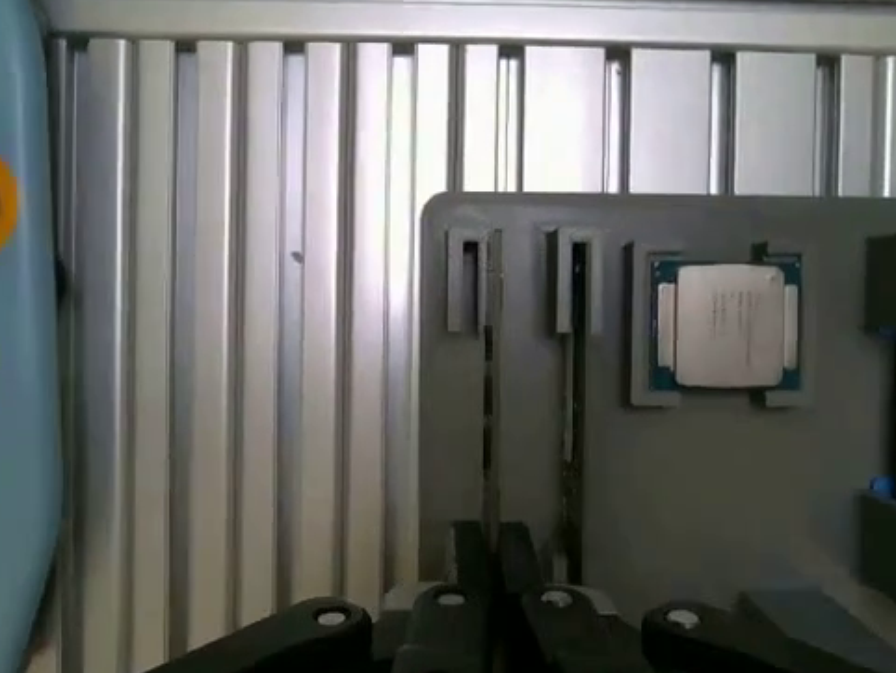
Teleop here, how wide is the square silver processor chip so I can set the jaws?
4.7 centimeters
What's the z-distance of the square silver processor chip from the camera?
24.9 centimeters
